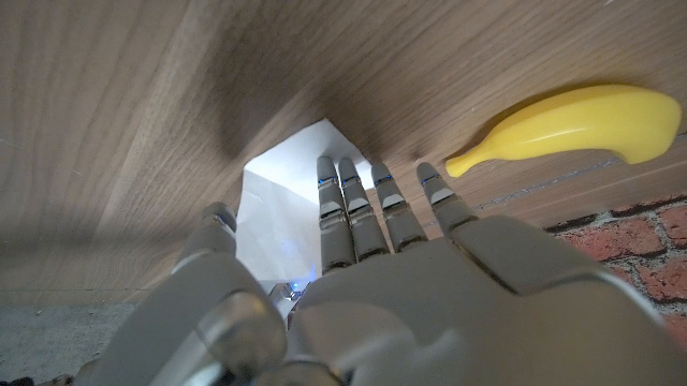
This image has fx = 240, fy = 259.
From where this photo was taken, how far away is the banana @ (568, 121)? [centimeters] 12.6
Depth to point (480, 204), please. [centimeters] 24.3
Check which of point (56, 55) and point (584, 128) is farther from the camera. point (584, 128)
In this picture, how far from the camera is point (96, 82)? [centimeters] 9.7
